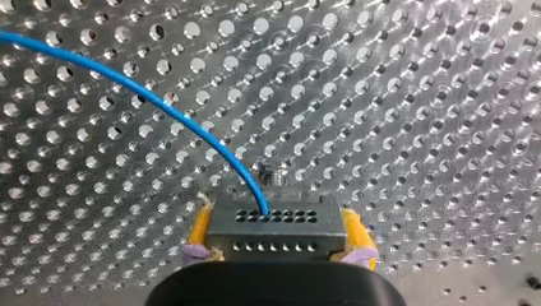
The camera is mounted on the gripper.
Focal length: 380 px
measured depth of the table @ [414, 96]:
239 millimeters
measured depth of the surface at [229, 106]:
239 millimeters
measured depth of the surface at [260, 41]:
222 millimeters
measured depth of the surface at [402, 128]:
248 millimeters
measured depth of the surface at [341, 177]:
263 millimeters
measured depth of the surface at [424, 293]:
313 millimeters
